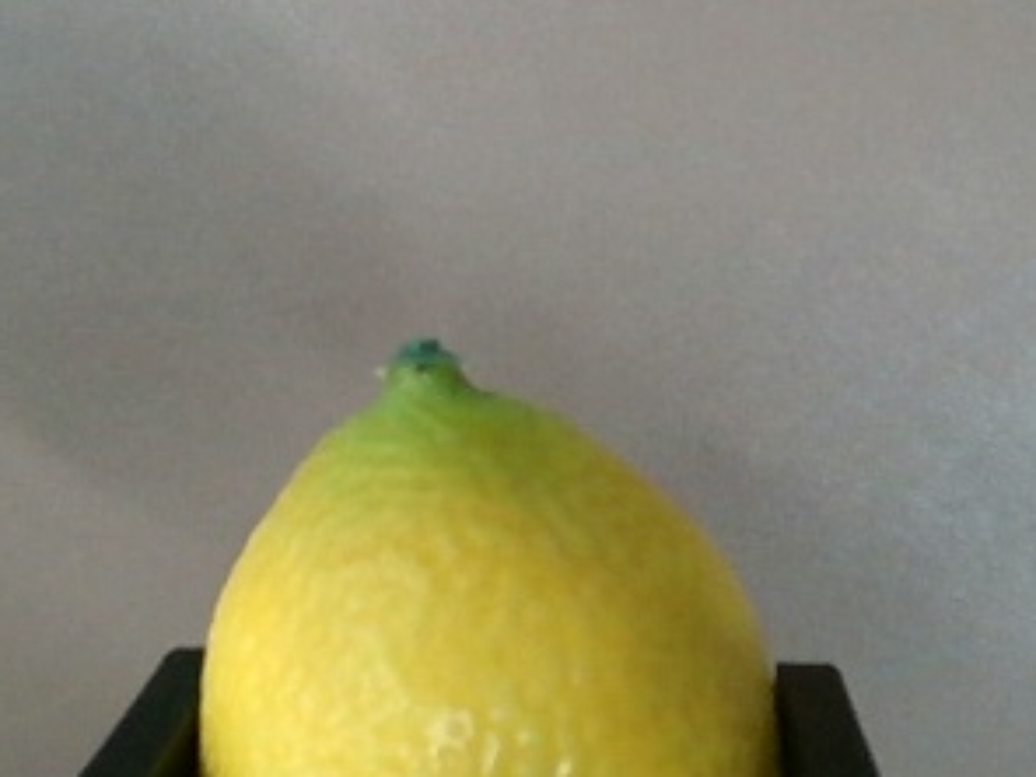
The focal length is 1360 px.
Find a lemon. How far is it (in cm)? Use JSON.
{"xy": [495, 747], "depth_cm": 11.9}
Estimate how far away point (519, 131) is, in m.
0.26
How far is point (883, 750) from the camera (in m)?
0.29
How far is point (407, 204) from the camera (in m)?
0.26
